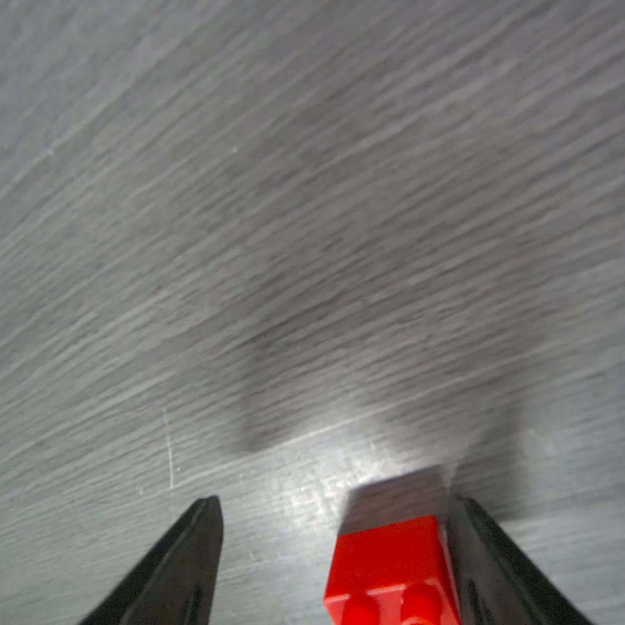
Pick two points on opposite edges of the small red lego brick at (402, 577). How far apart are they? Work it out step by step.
Actual size ≈ 3.2 cm
Edge pixels: (325, 593), (448, 569)
Apparent size = √((448 - 325)² + (593 - 569)²) = 125 px
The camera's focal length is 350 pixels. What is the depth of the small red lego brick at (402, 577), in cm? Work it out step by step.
Distance = focal length · actual size / apparent size = 350 · 3.2 / 125 = 9.0 cm
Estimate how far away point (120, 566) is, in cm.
13.4
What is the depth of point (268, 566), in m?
0.12
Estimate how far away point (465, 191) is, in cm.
7.6
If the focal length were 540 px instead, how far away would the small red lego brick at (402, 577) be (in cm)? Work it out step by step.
Distance = focal length · actual size / apparent size = 540 · 3.2 / 125 = 13.8 cm
